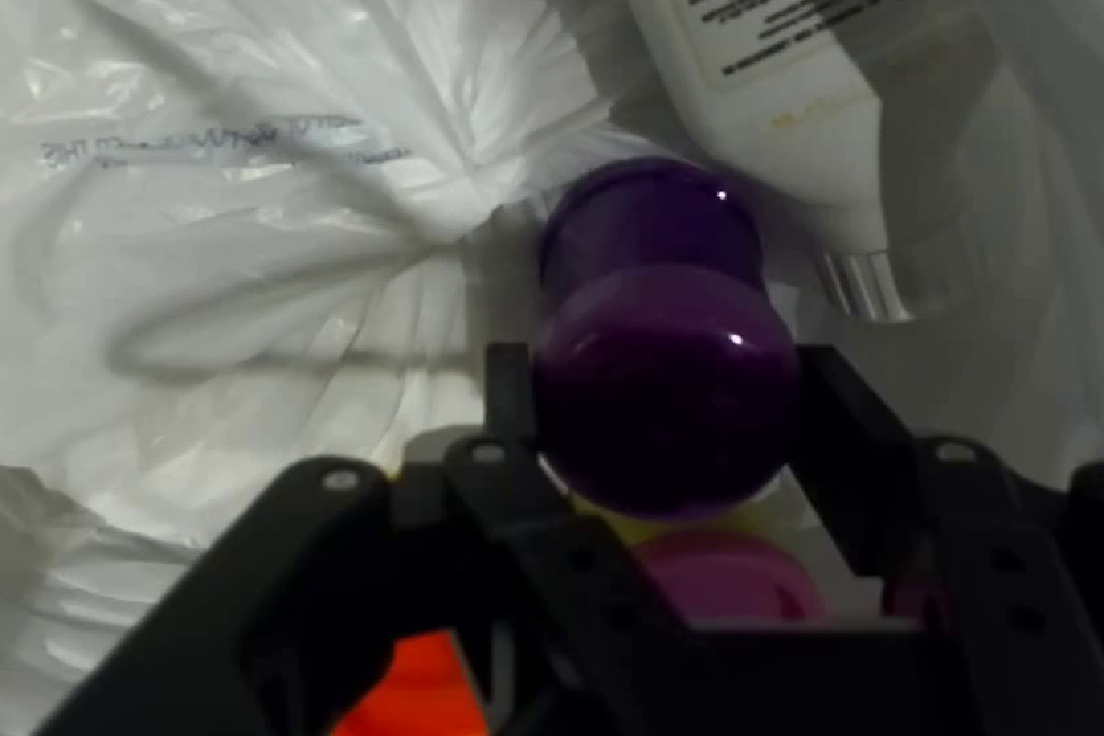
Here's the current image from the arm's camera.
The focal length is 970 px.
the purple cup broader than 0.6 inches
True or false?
true
